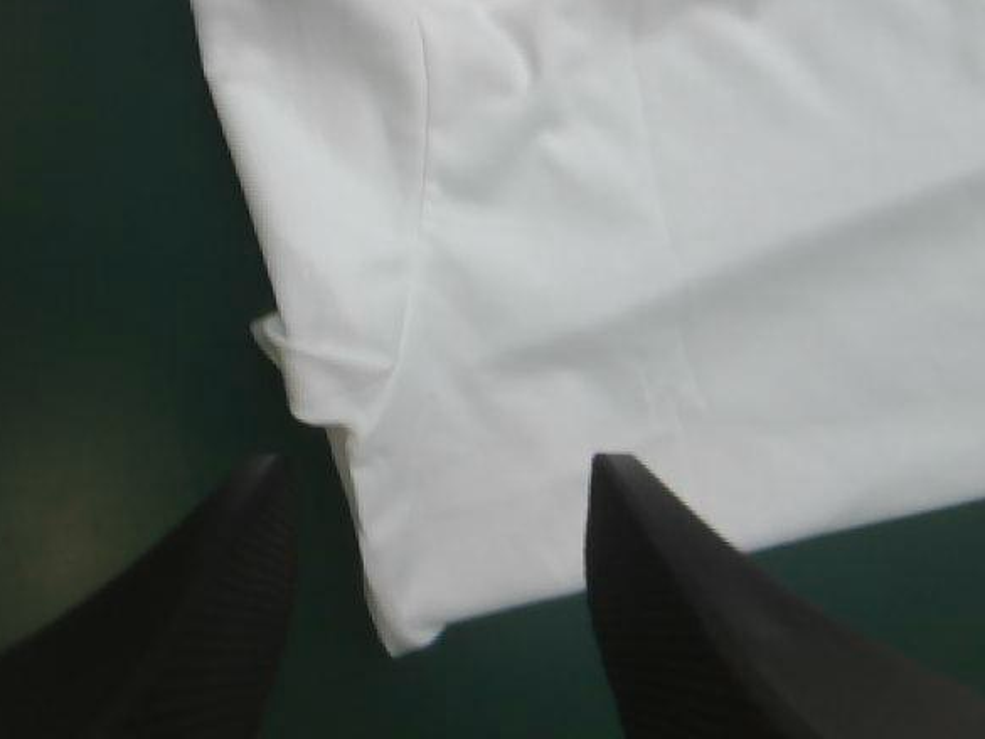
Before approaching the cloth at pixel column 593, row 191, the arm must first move 54 mm to the right and 3 mm up.
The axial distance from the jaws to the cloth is 182 mm.
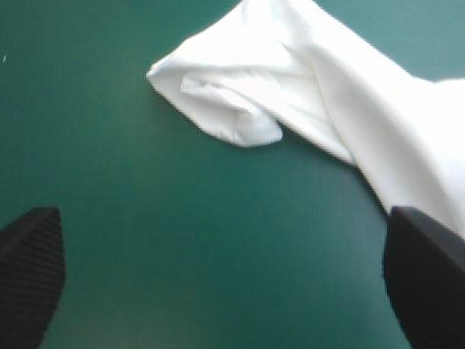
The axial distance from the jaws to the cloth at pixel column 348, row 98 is 166 mm.
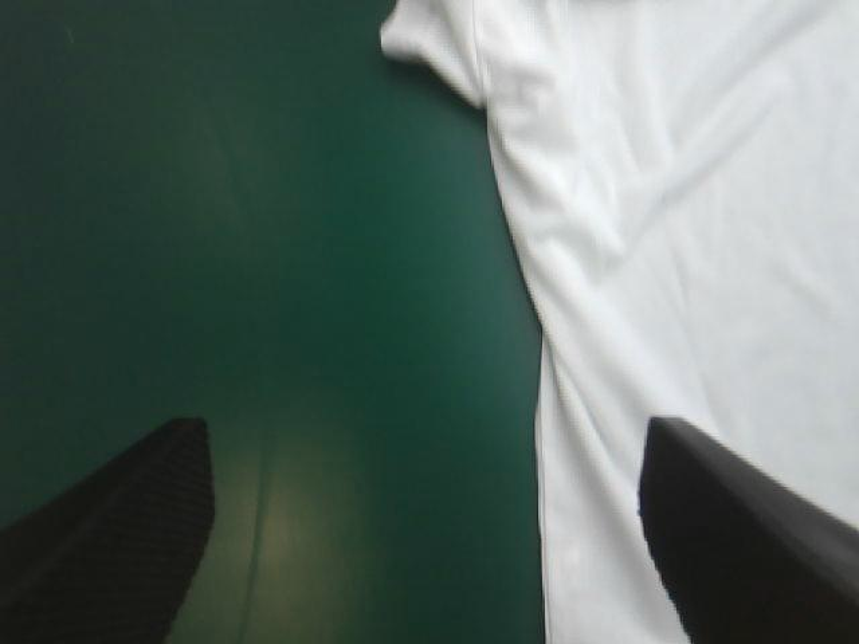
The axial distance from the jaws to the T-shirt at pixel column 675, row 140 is 277 mm.
